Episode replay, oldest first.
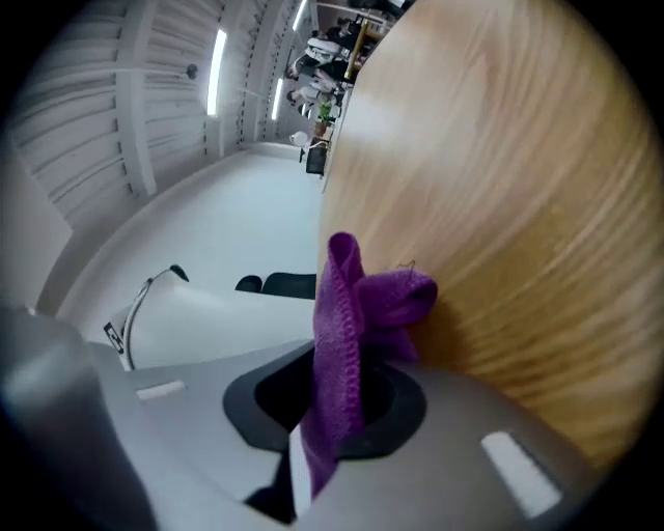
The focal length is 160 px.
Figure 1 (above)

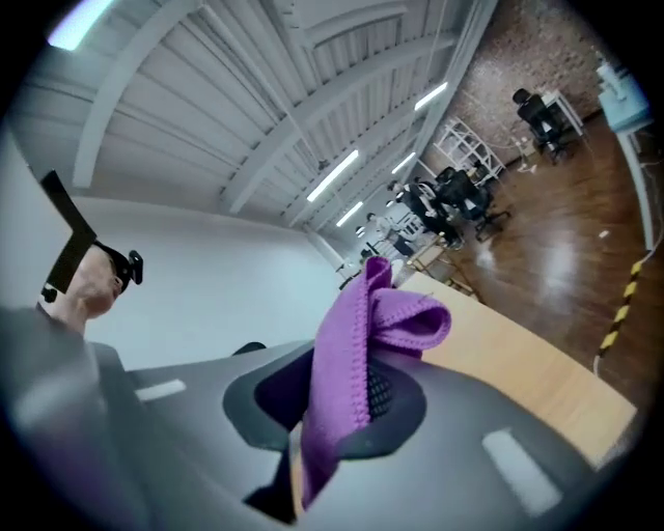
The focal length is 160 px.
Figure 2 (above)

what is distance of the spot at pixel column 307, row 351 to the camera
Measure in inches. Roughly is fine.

3 in

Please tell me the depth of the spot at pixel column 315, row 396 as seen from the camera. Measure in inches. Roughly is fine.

3 in

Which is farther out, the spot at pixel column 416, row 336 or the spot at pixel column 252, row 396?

the spot at pixel column 416, row 336

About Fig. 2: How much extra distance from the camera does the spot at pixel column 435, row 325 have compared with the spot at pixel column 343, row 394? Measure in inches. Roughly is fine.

1 in

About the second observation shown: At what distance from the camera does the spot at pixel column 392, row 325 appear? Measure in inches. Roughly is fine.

3 in

